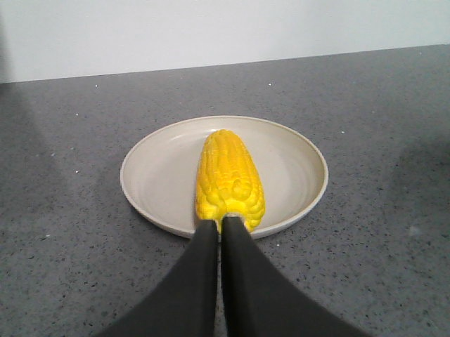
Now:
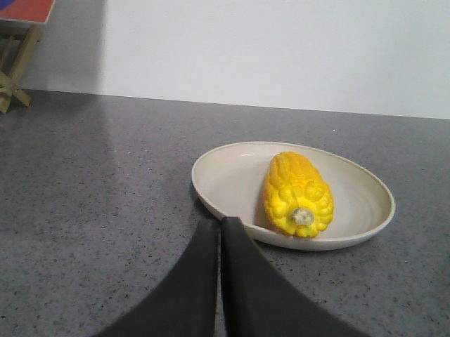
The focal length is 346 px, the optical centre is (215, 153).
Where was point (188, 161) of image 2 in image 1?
[121, 152]
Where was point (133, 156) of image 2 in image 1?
[58, 159]
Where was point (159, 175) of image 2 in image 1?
[90, 178]
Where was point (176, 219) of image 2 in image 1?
[111, 230]
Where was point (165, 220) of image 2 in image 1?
[99, 233]
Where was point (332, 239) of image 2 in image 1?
[270, 225]
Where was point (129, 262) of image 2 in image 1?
[64, 296]
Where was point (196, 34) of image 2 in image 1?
out of view
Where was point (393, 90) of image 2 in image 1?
[324, 30]
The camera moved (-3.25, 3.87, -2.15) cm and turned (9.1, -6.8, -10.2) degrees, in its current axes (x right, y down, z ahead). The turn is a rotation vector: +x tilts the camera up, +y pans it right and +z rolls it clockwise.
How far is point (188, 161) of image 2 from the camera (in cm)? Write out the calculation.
Same point in image 1: (121, 152)
Lens distortion: small
With the camera's turn undone = (121, 152) rotated by (-9.1, 6.8, 10.2) degrees = (160, 194)
Disparity in y = 194 - 161 = 33 px
Pixels from centre = 194 - 153 = 41 px
Depth = (focal length * move down - pixels from centre * move ahead) / disparity = (346 * 3.87 - 41 * (-2.15)) / 33 = (1339.02 - (-88.15)) / 33 = 1427.17 / 33 = 43.2 cm
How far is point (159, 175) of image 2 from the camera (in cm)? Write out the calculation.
Same point in image 1: (90, 178)
Lens distortion: small
With the camera's turn undone = (90, 178) rotated by (-9.1, 6.8, 10.2) degrees = (125, 213)
Disparity in y = 213 - 175 = 38 px
Pixels from centre = 213 - 153 = 60 px
Depth = (focal length * move down - pixels from centre * move ahead) / disparity = (346 * 3.87 - 60 * (-2.15)) / 38 = (1339.02 - (-129)) / 38 = 1468.02 / 38 = 38.6 cm
